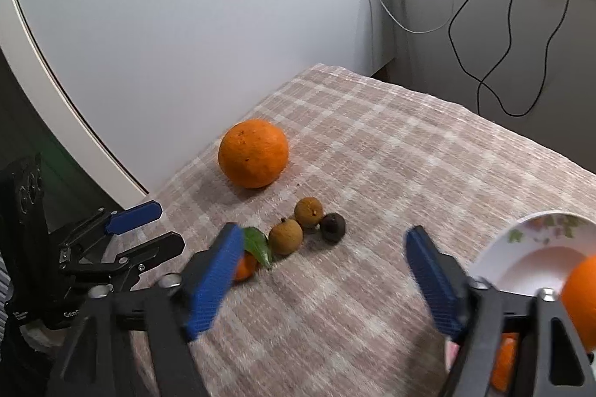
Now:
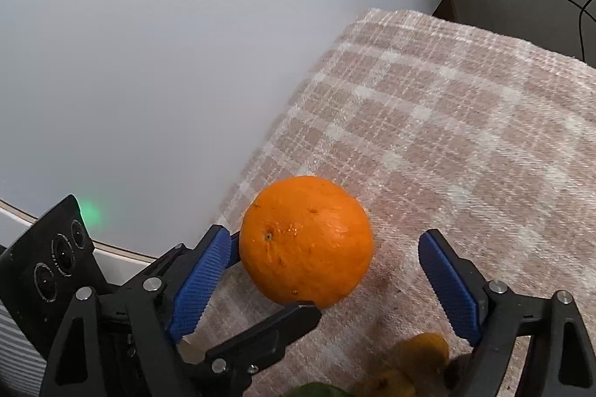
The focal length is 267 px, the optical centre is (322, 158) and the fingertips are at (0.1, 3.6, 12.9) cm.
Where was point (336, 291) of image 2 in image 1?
[266, 164]
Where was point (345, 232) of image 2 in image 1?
[276, 137]
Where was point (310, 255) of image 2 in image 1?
[258, 140]
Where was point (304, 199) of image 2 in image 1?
[260, 122]
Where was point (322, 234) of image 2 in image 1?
[266, 134]
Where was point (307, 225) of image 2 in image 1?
[260, 129]
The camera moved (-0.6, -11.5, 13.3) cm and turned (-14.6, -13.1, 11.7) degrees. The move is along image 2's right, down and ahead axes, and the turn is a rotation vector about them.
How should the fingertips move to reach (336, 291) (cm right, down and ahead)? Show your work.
Same point in image 1: (266, 164)
Lens distortion: significant, but it mostly cancels in the depth
With the camera's turn undone = (266, 164) rotated by (14.6, 13.1, -11.7) degrees = (323, 101)
Disparity in y = 101 - 291 = -190 px
Pixels from centre = 101 - 158 = -57 px
Depth = (focal length * move down - pixels from centre * move ahead) / disparity = (267 * (-11.5) - (-57) * 13.3) / (-190) = (-3070.5 - (-758.1)) / (-190) = -2312.4 / (-190) = 12.2 cm
Right of the camera ≈ 0.7 cm
Down from the camera ≈ 6.7 cm
Offset = (right, down, depth) - fingertips = (0.7, 6.7, 12.2) - (0.1, 3.6, 12.9) = (0.6, 3.1, -0.7) cm
Is that point where the fingertips would close? no
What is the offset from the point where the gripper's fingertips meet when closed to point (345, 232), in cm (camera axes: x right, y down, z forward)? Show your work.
Same point in image 1: (276, 137)
Lens distortion: small
With the camera's turn undone = (276, 137) rotated by (14.6, 13.1, -11.7) degrees = (326, 71)
Disparity in y = 71 - 232 = -161 px
Pixels from centre = 71 - 158 = -87 px
Depth = (focal length * move down - pixels from centre * move ahead) / disparity = (267 * (-11.5) - (-87) * 13.3) / (-161) = (-3070.5 - (-1157.1)) / (-161) = -1913.4 / (-161) = 11.9 cm
Right of the camera = (x - centre x) * depth / focal length = (345 - 322) * 11.9 / 267 = 1.0 cm
Down from the camera = (y - centre y) * depth / focal length = (232 - 158) * 11.9 / 267 = 3.3 cm
Offset = (right, down, depth) - fingertips = (1.0, 3.3, 11.9) - (0.1, 3.6, 12.9) = (0.9, -0.3, -1.0) cm
Is that point where the fingertips would close? yes
